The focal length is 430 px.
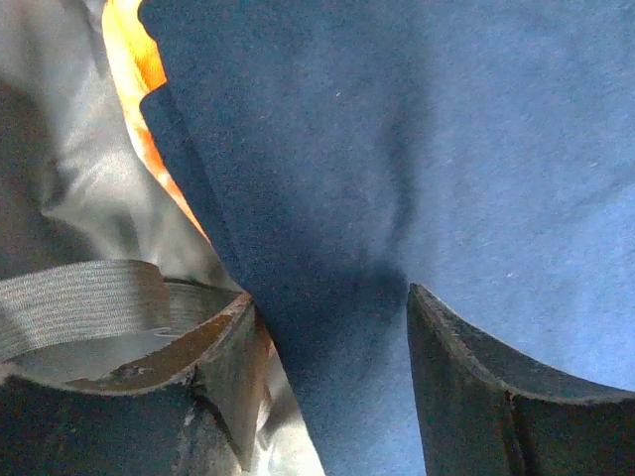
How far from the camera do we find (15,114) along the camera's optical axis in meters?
0.148

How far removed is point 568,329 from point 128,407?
18.1 centimetres

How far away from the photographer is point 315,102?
0.448 feet

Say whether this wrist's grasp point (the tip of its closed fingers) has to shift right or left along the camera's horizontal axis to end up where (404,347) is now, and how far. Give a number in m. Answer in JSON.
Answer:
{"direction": "right", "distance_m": 0.024}

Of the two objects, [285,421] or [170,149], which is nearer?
[170,149]

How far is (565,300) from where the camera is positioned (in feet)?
0.567

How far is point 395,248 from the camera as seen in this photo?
15.0cm

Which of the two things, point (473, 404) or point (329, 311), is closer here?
point (473, 404)

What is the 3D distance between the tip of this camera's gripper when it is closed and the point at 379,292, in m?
0.014

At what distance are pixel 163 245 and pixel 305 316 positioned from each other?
2.84 inches

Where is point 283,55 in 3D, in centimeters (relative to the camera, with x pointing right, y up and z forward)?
(-1.0, 5.6, 13.2)

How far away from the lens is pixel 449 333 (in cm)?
9.6

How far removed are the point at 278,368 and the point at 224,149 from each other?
11.0 cm

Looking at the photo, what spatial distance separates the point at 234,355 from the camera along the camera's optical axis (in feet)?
0.312

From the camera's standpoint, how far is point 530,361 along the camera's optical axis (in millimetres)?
81

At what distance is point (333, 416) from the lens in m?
0.151

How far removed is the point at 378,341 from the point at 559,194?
0.093 meters

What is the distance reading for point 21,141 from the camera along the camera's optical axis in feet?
0.496

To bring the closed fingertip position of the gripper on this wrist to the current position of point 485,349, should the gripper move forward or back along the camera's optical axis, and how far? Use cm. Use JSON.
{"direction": "back", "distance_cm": 6.2}

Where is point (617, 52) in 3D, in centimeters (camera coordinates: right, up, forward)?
(11.9, 7.4, 16.2)

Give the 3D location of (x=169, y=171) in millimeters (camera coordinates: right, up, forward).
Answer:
(-48, 22, 142)

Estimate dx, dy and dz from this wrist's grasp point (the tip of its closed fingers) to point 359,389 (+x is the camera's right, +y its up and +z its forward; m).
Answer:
(0.007, -0.035, 0.002)

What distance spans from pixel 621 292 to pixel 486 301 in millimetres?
69

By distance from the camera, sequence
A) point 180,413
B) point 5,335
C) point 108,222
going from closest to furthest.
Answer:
point 180,413 → point 5,335 → point 108,222

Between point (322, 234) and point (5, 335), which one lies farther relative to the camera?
point (322, 234)

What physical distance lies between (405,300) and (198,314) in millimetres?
88

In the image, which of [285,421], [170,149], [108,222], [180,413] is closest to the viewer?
[180,413]
